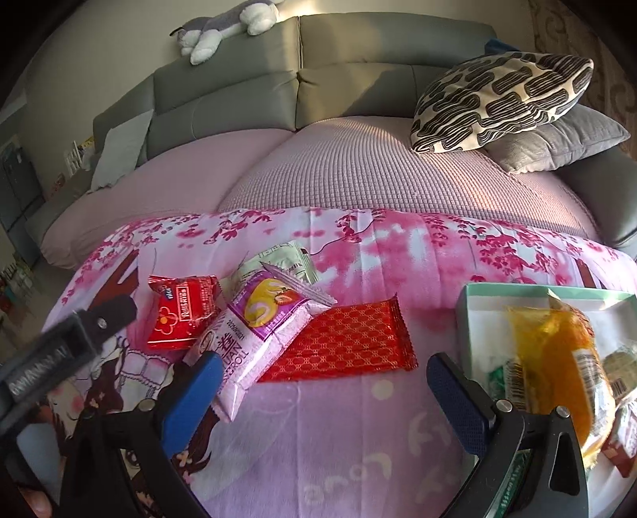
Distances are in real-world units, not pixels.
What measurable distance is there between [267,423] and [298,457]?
0.030m

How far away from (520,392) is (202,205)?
0.503 m

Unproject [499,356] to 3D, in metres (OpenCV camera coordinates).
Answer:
(0.129, 0.055, 0.140)

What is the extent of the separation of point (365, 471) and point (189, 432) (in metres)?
0.102

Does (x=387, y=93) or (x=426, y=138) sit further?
(x=387, y=93)

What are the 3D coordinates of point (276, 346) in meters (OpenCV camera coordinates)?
(-0.028, 0.039, 0.143)

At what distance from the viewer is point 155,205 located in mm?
420

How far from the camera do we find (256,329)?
0.139 metres

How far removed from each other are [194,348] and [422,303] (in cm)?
17.4

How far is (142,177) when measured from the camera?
58.7 cm

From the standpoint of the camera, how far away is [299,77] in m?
0.651

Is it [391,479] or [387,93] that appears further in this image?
[387,93]

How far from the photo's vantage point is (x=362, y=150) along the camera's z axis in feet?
1.227

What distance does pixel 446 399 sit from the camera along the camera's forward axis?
0.083 meters

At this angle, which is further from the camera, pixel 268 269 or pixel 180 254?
pixel 180 254

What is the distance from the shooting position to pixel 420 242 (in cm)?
22.5

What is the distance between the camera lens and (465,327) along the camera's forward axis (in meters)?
0.141

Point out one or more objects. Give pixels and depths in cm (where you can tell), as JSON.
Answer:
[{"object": "flat red wrapper", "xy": [350, 338], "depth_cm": 16.3}, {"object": "pink cartoon-print blanket", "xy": [358, 438], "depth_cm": 12.5}, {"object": "orange bag", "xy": [557, 358]}]
